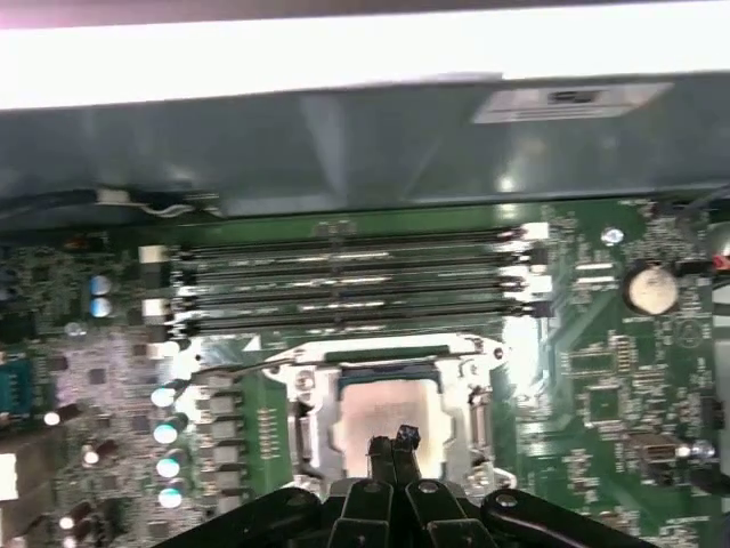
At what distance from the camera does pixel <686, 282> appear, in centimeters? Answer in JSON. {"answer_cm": 19.6}
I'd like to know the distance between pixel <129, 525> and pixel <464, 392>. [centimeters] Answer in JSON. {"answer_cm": 15.3}
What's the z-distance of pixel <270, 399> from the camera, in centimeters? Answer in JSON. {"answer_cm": 19.1}
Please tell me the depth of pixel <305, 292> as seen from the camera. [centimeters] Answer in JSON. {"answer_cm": 19.0}
